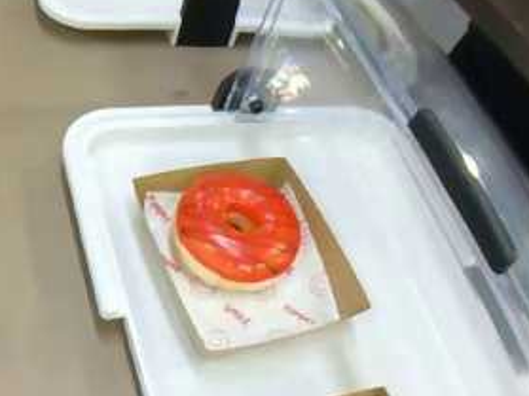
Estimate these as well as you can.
Operator: Determine the physical width of the red-glazed donut.
Robot: I'd estimate 0.087 m.
Operator: what depth is the red-glazed donut at
Robot: 0.477 m, roughly.
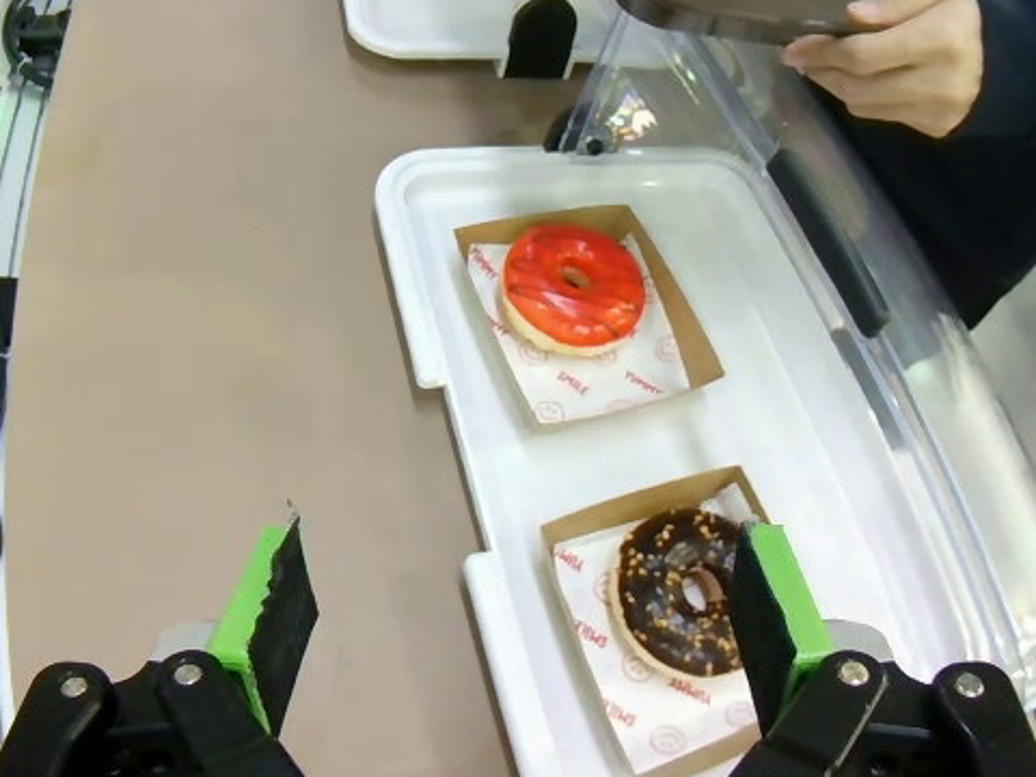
Operator: what depth is the chocolate donut at column 683, row 547 at
Robot: 0.391 m, roughly.
